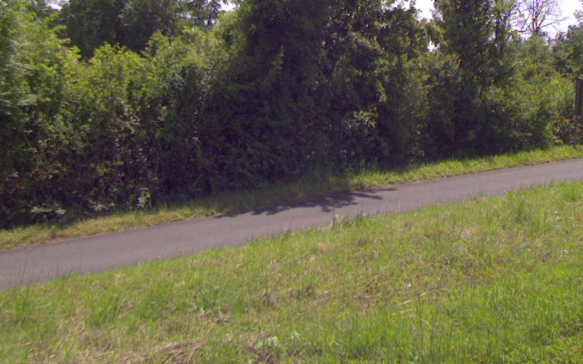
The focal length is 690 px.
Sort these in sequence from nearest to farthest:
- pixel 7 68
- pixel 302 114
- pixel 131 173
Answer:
1. pixel 7 68
2. pixel 131 173
3. pixel 302 114

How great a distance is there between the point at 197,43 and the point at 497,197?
21.9ft

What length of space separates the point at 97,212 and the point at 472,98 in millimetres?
9878

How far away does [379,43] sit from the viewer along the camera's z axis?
1588 cm

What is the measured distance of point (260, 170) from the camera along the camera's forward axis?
44.5 feet

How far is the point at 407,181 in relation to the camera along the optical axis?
1399 cm

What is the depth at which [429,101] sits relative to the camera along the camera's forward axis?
15444mm

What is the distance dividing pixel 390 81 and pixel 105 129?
23.3 ft

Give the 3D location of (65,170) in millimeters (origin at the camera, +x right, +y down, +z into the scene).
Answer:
(-3713, -200, 11502)

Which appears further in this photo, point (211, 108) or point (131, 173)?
point (211, 108)

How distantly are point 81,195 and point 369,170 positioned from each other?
5767mm

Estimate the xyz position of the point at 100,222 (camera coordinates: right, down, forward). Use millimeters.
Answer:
(-3046, 600, 11245)

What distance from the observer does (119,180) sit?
1206cm

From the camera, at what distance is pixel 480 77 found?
17.7 meters

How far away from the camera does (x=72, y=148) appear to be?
1198 cm

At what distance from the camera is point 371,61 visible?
15798 mm

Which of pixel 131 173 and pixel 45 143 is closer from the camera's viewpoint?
pixel 45 143

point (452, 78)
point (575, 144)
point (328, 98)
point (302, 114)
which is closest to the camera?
point (302, 114)

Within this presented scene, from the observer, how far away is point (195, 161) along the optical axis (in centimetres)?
1280

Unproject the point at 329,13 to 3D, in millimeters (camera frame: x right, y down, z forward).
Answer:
(817, -3425, 14242)

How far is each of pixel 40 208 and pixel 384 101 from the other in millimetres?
7547

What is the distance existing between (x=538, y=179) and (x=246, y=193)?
19.4ft

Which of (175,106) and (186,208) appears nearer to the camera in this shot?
(186,208)
